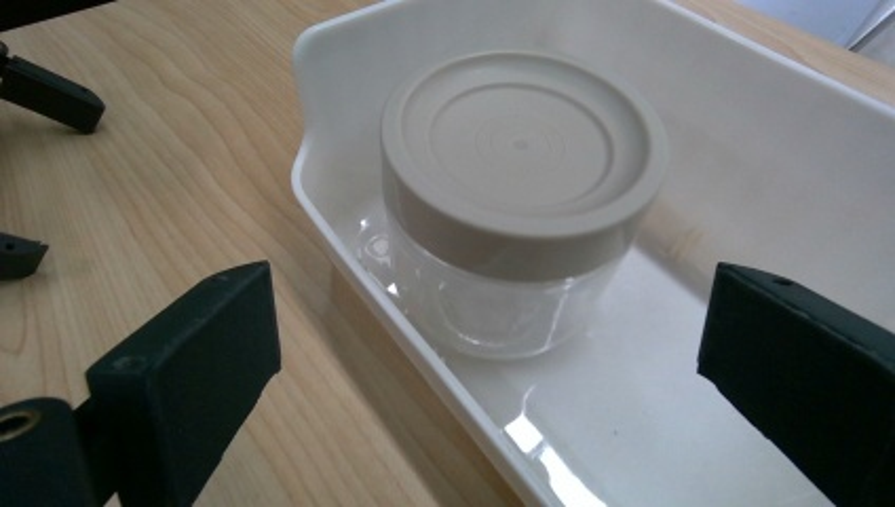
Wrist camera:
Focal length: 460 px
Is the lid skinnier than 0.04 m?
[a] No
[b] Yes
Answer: [a] No
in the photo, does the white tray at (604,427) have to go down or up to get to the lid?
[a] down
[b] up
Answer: [b] up
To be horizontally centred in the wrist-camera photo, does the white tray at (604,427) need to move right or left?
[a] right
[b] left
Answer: [b] left
